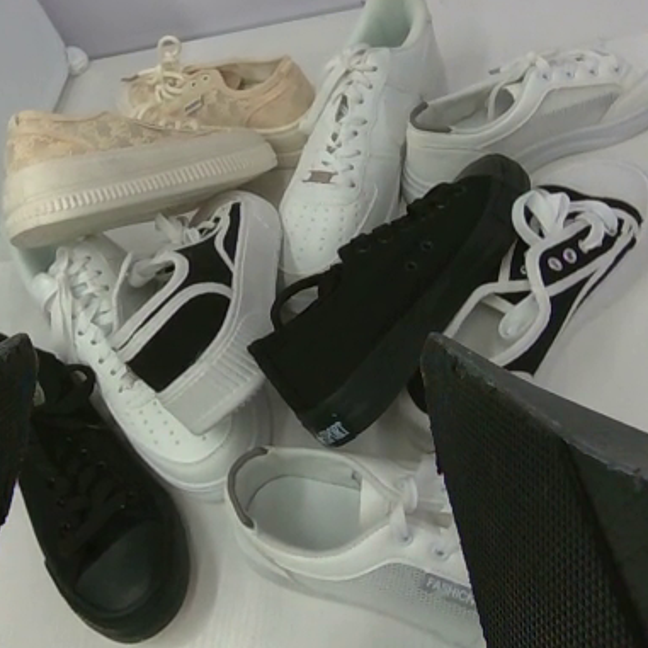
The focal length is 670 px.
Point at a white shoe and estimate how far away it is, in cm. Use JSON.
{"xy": [551, 104], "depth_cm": 47.7}
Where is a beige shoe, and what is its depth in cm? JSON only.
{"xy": [97, 172], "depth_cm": 45.2}
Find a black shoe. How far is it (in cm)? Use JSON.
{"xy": [347, 351], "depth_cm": 35.6}
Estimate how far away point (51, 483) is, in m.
0.45
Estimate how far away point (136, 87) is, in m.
0.68
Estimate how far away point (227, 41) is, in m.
0.79
